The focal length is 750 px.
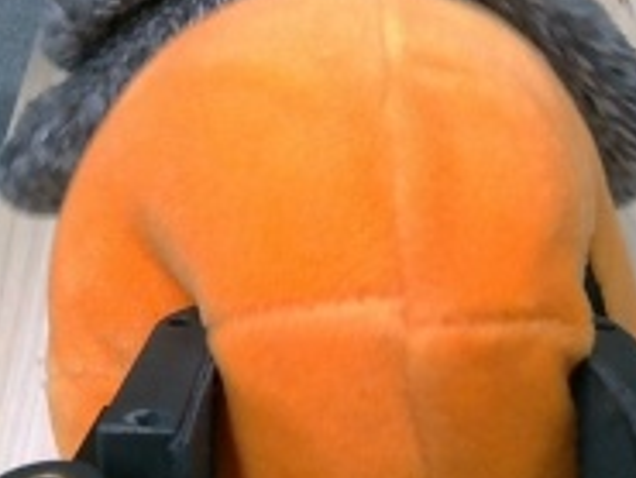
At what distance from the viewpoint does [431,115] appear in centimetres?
8.3

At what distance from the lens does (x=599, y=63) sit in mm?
164

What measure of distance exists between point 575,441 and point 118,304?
0.194ft

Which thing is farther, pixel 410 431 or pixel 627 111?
pixel 627 111

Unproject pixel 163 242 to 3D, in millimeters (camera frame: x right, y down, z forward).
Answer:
(-19, 1, 91)

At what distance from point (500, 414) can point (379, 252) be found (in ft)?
0.071

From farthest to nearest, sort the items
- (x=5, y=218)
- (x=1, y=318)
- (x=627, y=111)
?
1. (x=5, y=218)
2. (x=1, y=318)
3. (x=627, y=111)

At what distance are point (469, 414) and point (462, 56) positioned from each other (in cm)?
4.0

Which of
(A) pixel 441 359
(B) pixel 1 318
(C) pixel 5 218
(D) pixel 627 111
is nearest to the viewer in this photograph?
(A) pixel 441 359

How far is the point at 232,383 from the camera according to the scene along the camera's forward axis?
8.2cm

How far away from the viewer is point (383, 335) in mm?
78

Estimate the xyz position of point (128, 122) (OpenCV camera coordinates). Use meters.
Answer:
(-0.024, -0.015, 0.097)

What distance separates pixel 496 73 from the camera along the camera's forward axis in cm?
8.7

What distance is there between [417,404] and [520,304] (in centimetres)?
1.5

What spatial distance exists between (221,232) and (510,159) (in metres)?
0.033

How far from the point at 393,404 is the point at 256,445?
0.016 metres

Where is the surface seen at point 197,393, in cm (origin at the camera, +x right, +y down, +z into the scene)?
(-1.3, 1.6, 7.7)

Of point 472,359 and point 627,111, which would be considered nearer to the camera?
point 472,359

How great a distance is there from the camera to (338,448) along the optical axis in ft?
0.258

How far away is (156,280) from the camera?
0.095m

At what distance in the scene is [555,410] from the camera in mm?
82

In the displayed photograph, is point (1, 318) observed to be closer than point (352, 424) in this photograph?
No

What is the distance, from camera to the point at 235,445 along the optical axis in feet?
0.272
